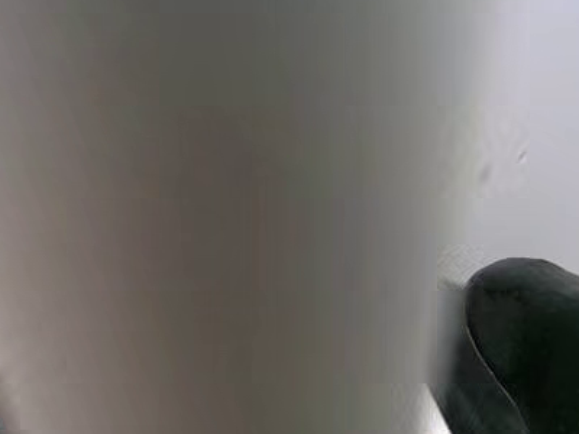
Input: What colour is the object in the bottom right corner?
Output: Black or very dark grey
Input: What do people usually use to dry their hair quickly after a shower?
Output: A hairdryer
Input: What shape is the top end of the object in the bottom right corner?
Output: Rounded
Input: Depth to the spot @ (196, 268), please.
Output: 6.6 centimetres
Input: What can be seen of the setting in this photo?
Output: Very little, just a plain pale surface on the right, because something blurry blocks most of the view.
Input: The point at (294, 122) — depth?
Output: 9.4 centimetres
